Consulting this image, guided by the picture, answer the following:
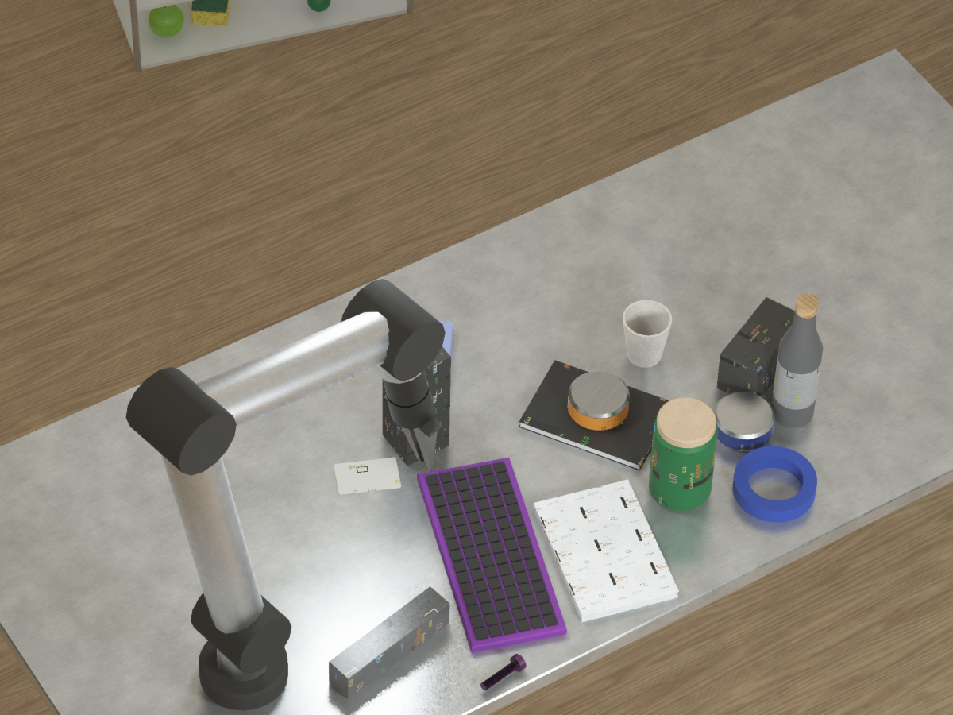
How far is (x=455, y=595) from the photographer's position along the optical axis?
471.3cm

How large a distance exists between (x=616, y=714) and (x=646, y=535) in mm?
686

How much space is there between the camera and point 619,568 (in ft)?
15.571

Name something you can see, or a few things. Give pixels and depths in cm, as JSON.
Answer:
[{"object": "keyboard", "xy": [491, 555], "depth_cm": 475.1}, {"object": "box", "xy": [754, 350], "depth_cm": 491.9}]

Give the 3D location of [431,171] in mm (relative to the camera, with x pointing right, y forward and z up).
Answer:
(-78, 6130, 322)

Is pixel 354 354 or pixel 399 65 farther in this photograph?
pixel 399 65

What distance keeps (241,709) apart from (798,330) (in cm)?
91.2

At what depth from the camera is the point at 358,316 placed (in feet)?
14.268

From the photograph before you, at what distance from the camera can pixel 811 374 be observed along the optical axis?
4.846 m

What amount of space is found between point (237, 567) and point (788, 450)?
88.0 centimetres

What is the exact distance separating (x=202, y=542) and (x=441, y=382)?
0.573m

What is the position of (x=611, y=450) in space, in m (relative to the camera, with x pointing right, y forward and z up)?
(0.185, 4.880, -0.127)

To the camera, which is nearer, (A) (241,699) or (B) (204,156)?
(A) (241,699)

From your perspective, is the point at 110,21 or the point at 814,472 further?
the point at 110,21

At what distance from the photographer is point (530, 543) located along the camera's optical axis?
4.767m

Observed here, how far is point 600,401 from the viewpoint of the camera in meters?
4.891

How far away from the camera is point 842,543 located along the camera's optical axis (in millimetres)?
5620

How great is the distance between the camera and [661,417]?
474.0 cm
